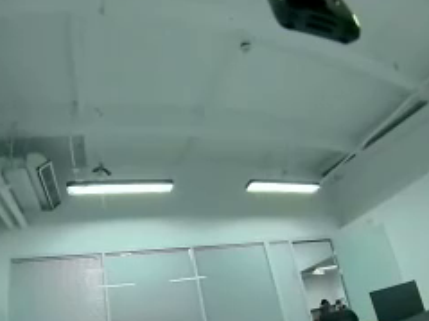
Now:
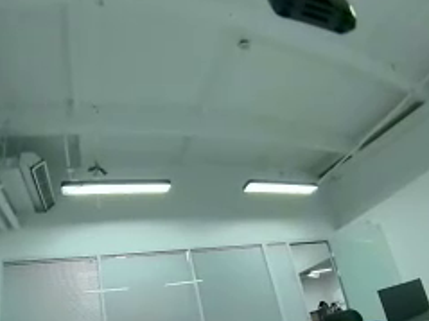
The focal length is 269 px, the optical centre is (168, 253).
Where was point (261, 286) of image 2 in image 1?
[262, 283]
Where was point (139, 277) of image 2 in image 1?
[142, 274]
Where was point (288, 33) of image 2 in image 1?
[290, 36]
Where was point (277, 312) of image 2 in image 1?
[278, 310]
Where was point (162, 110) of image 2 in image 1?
[165, 111]
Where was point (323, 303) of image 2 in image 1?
[325, 302]
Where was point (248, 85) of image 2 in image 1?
[250, 86]
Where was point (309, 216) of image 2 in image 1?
[312, 214]
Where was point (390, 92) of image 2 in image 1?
[393, 92]
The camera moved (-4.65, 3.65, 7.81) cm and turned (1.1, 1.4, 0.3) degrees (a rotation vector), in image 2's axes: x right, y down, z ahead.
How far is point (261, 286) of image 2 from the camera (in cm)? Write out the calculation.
Same point in image 1: (262, 283)
Lens distortion: small
Corrected for the turn = (262, 283) rotated by (-1.1, -1.4, -0.3) degrees = (255, 287)
Disparity in x = 255 - 261 = -6 px, too small to triangulate
Depth by eye ≈ 359.3 cm
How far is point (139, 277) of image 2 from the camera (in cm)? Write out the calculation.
Same point in image 1: (142, 274)
Lens distortion: small
Corrected for the turn = (142, 274) rotated by (-1.1, -1.4, -0.3) degrees = (135, 279)
Disparity in x = 135 - 139 = -4 px, too small to triangulate
Depth by eye ≈ 326.8 cm
